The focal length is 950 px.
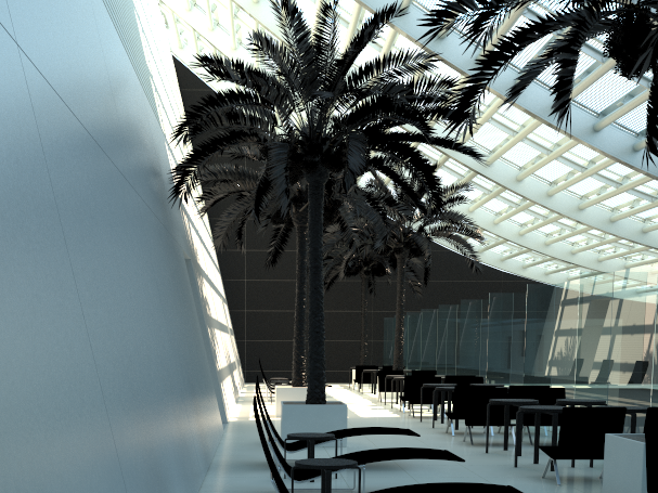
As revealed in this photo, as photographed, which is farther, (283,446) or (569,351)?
(569,351)

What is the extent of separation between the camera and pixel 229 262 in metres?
39.6

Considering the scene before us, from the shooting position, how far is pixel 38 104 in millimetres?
5815

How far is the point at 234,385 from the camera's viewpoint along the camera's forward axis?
26.8 m

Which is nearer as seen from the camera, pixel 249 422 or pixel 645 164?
pixel 249 422

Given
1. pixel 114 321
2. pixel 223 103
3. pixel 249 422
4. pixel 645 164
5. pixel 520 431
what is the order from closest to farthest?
1. pixel 114 321
2. pixel 520 431
3. pixel 223 103
4. pixel 249 422
5. pixel 645 164

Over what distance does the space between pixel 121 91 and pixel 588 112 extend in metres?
12.7

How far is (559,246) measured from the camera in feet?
111

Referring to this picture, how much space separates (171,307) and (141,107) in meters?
4.17

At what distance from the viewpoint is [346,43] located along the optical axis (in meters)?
25.5

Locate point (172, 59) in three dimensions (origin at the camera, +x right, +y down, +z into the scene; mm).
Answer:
(-6278, -7288, 40241)

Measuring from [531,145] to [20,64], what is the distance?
2041cm

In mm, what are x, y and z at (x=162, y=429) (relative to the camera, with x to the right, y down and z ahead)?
(-1405, 1507, 7819)

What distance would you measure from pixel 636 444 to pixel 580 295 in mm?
5902

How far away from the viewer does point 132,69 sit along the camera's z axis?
48.6ft

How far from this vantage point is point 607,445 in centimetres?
970

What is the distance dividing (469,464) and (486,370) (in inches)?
406

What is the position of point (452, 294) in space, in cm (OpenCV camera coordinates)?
(510, 198, 4010)

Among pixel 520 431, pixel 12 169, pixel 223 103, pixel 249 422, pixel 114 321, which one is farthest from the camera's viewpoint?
pixel 249 422

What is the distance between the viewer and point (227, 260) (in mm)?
39588

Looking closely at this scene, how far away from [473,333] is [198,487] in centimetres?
1424

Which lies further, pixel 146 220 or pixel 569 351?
pixel 569 351

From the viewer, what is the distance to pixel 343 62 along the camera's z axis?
14513 millimetres
